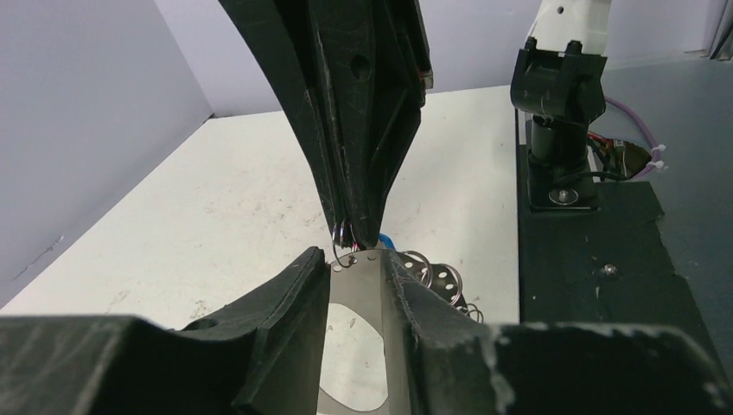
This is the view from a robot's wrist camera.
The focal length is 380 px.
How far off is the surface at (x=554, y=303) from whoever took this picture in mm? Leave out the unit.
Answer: 341
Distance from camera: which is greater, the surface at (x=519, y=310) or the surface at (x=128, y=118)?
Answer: surface at (x=128, y=118)
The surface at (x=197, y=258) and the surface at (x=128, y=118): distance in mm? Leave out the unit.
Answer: 445
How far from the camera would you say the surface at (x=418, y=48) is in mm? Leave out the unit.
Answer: 184
